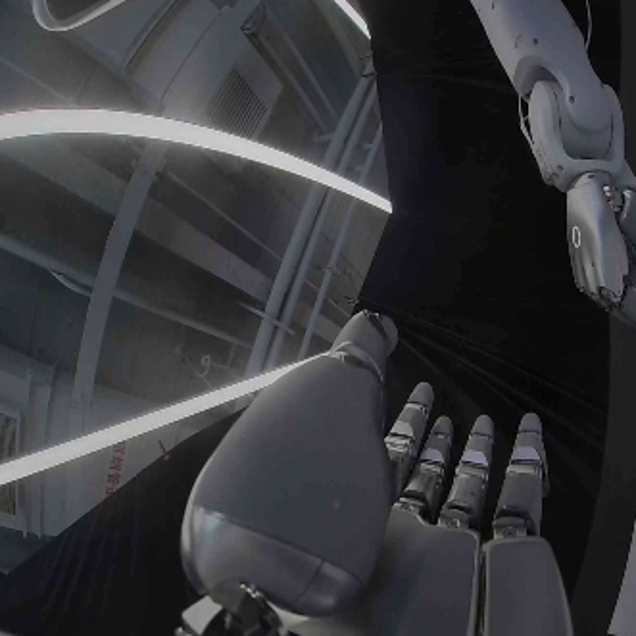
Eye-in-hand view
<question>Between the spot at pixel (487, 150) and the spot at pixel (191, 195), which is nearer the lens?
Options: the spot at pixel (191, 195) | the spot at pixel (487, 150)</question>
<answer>the spot at pixel (487, 150)</answer>
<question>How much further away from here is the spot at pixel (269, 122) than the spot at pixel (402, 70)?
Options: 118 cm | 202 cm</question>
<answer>118 cm</answer>
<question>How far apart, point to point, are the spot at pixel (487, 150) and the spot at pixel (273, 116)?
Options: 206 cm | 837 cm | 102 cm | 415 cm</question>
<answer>206 cm</answer>
